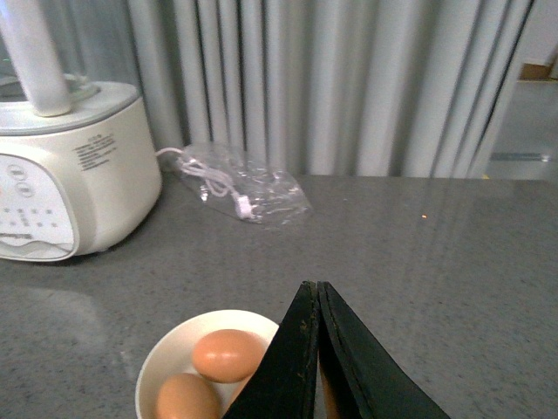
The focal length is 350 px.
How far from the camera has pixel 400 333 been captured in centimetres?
33.5

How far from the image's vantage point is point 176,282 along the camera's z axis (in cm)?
39.1

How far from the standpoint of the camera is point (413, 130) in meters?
0.599

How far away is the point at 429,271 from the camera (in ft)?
1.350

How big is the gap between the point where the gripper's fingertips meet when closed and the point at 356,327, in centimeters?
2.4

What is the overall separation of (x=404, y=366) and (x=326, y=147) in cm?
38.9

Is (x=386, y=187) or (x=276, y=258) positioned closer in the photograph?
(x=276, y=258)

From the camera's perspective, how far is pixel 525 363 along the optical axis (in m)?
0.307

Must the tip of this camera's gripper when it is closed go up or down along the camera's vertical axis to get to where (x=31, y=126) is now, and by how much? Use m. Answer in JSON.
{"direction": "up", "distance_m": 0.105}

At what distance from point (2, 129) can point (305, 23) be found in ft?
1.325

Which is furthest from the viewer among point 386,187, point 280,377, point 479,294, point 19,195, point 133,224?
point 386,187

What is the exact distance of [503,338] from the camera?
330 mm

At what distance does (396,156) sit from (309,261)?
12.53 inches

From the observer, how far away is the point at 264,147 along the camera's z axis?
1.979 feet

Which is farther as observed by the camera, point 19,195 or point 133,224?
point 133,224

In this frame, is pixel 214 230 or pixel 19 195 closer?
pixel 19 195

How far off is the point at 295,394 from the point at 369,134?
578 millimetres

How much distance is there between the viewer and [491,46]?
49.0cm

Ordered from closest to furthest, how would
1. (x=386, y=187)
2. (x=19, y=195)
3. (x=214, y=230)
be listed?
(x=19, y=195) < (x=214, y=230) < (x=386, y=187)

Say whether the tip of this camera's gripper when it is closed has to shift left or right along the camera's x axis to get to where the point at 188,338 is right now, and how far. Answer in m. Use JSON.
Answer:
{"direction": "left", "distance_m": 0.082}

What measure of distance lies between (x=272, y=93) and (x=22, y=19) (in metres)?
0.325

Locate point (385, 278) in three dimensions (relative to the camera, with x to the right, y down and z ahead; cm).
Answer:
(12.3, 7.4, 40.1)

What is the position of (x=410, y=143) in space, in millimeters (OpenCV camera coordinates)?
(231, -125, 613)

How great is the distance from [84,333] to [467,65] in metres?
0.604

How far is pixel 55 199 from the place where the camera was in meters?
0.345

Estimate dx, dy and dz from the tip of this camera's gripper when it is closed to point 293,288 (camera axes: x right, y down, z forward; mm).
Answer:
(7, 60, 286)

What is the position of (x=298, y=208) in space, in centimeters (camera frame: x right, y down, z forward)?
(2.7, -0.8, 50.4)
